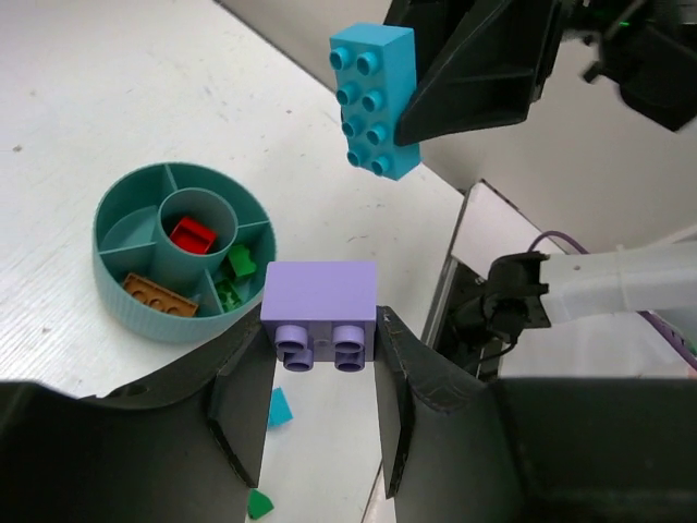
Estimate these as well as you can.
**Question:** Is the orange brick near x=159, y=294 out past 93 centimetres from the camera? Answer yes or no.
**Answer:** No.

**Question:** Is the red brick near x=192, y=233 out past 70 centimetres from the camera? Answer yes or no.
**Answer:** No.

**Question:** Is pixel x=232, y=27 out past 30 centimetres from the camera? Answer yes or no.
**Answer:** Yes.

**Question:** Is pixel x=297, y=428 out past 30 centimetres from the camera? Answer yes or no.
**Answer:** Yes.

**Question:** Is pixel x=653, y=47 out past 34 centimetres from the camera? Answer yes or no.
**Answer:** No.

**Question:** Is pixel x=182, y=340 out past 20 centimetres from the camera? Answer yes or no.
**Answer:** Yes.

